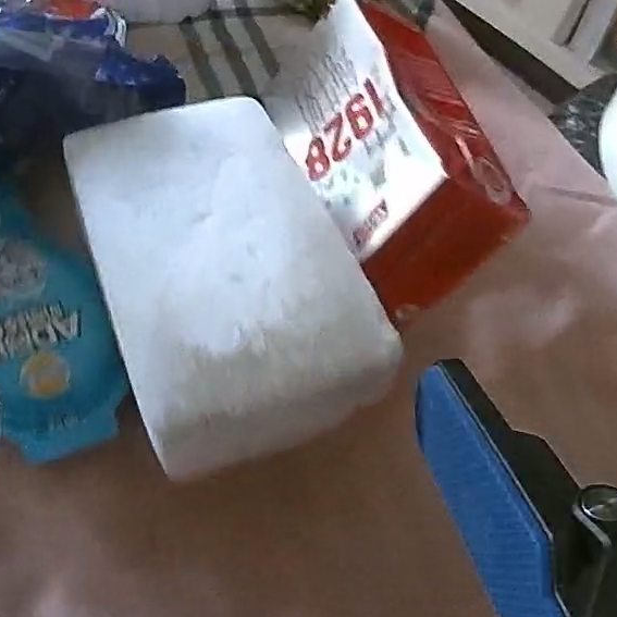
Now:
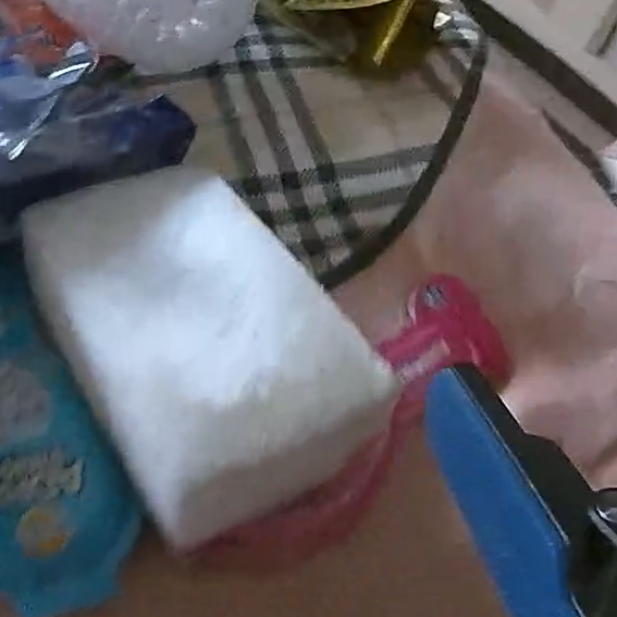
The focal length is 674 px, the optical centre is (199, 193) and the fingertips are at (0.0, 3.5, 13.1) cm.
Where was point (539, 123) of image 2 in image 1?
[503, 78]
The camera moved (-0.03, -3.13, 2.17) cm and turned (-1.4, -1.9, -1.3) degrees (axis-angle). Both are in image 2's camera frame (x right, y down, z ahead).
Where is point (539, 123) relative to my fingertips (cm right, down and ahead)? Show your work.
Match in image 1: (503, 78)
Lens distortion: too large to triangulate
Estimated depth ~ 22.2 cm
Right of the camera ~ 12.4 cm
Down from the camera ~ -2.6 cm
From the fingertips = (right, down, depth) - fingertips = (12.4, -2.6, 22.2) - (0.0, 3.5, 13.1) = (12.4, -6.1, 9.1) cm
Between the fingers? no
